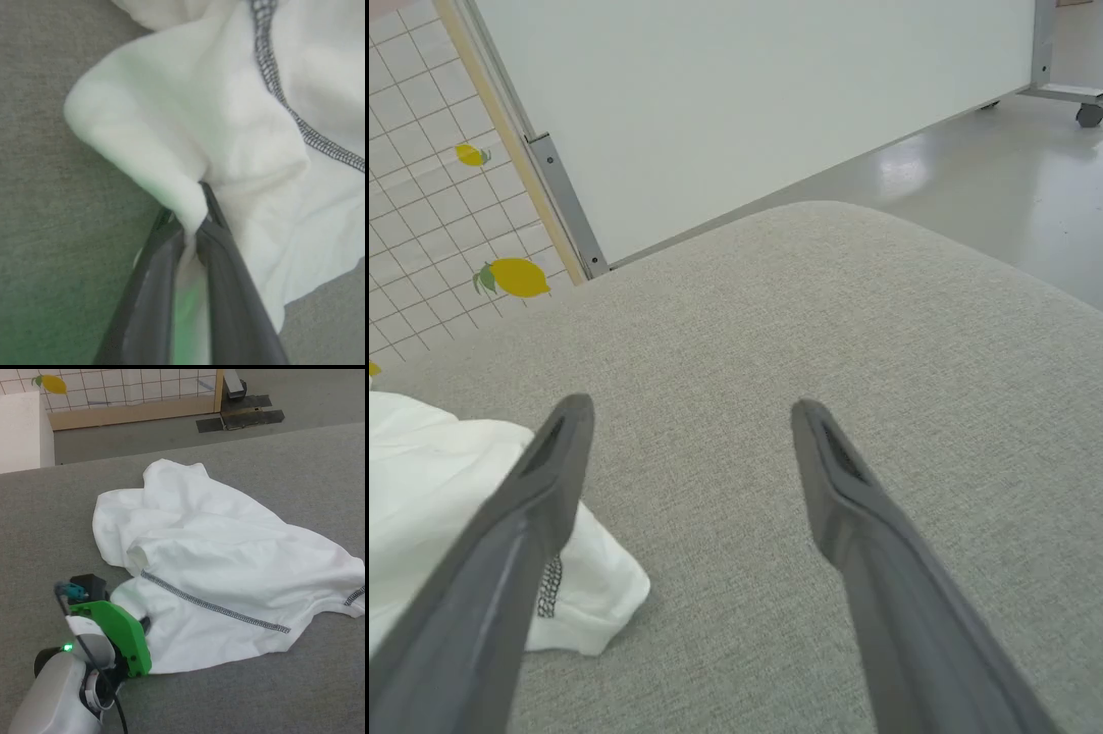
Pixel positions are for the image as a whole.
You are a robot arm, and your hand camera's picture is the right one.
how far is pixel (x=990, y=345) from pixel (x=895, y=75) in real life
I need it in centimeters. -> 108.7 cm
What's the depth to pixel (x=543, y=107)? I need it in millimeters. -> 907 mm
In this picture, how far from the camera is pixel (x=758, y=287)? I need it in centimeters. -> 36.6 cm
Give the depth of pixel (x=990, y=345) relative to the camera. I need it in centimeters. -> 28.5 cm
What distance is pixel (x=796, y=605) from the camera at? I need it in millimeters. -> 197 mm
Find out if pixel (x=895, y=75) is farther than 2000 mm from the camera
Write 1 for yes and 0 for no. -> 0
